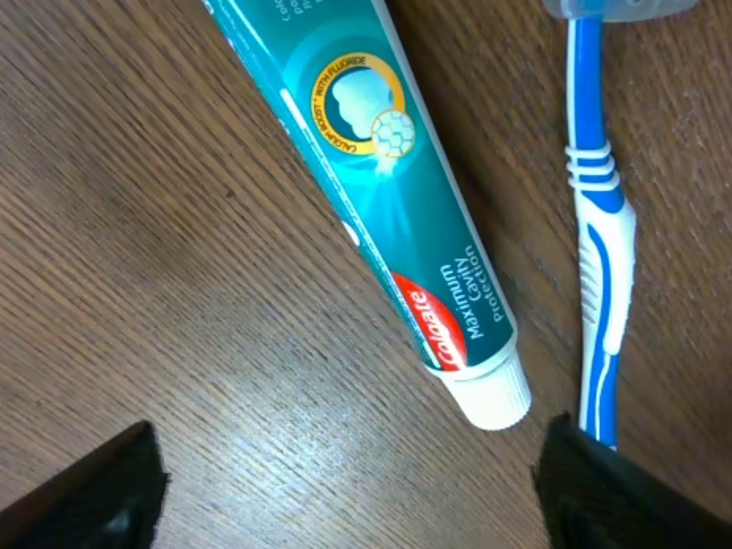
| the colgate toothpaste tube at pixel x=377, y=171 offset from the jaw tips along pointing direction (millimetres) | 12 |
| fingertip aim correction toward the blue toothbrush at pixel x=601, y=250 (millimetres; use signs: + is right and down) | (52, -28) |
| the blue toothbrush at pixel x=601, y=250 depth along approach from the fingertips (millimetres) | 26 |
| in-plane offset from the gripper axis to the colgate toothpaste tube at pixel x=377, y=171 (millimetres; positive means right and down) | (5, -49) |
